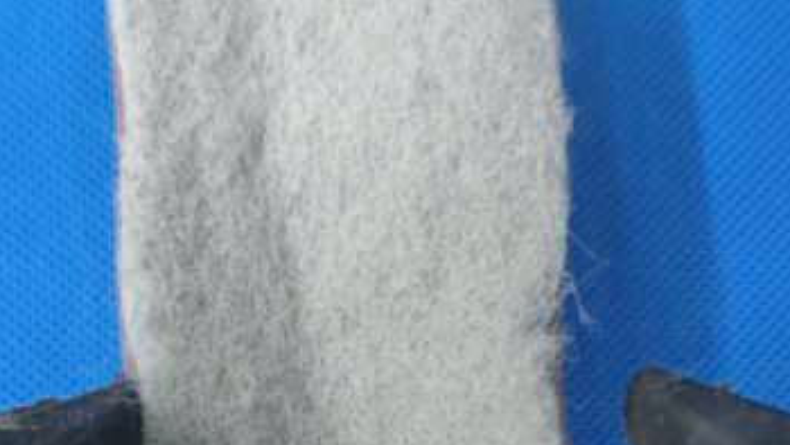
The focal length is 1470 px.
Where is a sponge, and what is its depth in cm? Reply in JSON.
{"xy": [346, 193], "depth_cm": 16.5}
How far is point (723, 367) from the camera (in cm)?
20.1
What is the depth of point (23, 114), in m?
0.20
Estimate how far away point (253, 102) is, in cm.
16.5
